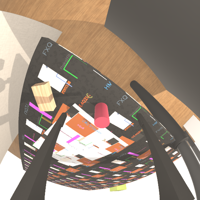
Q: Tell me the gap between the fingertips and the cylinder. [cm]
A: 3.0 cm
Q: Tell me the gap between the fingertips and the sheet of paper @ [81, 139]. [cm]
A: 16.1 cm
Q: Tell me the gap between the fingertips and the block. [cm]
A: 11.7 cm
